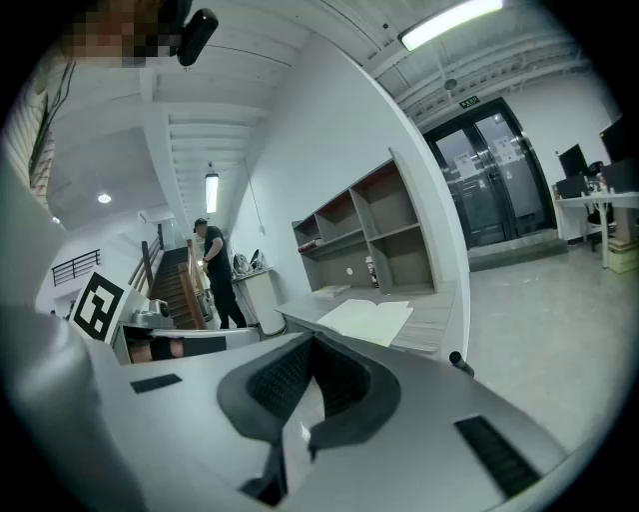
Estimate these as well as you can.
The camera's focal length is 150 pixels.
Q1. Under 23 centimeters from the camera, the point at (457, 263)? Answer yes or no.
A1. No

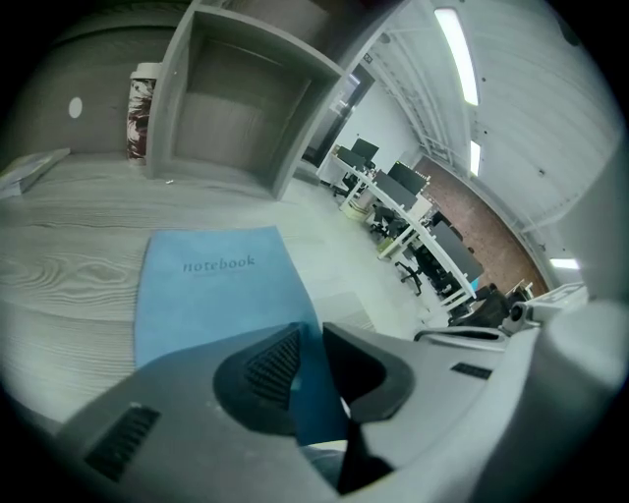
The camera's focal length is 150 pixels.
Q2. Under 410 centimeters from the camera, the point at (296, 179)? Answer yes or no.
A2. Yes

